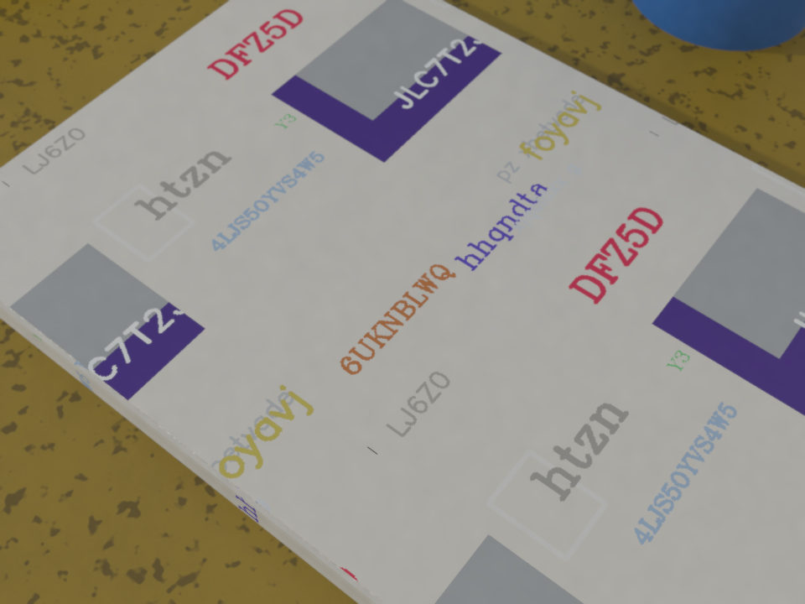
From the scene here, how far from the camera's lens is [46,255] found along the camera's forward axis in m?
0.252

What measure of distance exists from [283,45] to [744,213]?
0.450 feet

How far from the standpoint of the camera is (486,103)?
0.285 meters

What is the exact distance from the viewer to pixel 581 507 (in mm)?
217

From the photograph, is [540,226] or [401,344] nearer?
[401,344]

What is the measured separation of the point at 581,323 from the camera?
0.244 meters

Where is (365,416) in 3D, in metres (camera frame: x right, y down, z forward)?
(-0.008, 0.026, 0.228)

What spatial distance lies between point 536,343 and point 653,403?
1.18 inches

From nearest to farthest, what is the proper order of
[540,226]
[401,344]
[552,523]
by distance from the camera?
[552,523]
[401,344]
[540,226]

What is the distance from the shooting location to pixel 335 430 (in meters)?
0.226

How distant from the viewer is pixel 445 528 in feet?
0.701

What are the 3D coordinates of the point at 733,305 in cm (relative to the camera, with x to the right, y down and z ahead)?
(8.0, 0.1, 24.7)

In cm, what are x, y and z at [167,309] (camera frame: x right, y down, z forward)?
(-5.6, 0.2, 24.4)

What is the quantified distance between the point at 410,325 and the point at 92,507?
0.082 m

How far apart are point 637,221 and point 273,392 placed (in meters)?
0.103

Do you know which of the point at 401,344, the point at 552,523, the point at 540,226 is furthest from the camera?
the point at 540,226

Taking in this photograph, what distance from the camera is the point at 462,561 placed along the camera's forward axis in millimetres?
210

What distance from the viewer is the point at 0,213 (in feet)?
0.851

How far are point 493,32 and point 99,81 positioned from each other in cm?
11.7

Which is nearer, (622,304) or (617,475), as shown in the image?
(617,475)

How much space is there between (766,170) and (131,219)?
0.548ft

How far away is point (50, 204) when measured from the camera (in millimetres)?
261

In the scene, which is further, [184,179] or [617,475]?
[184,179]
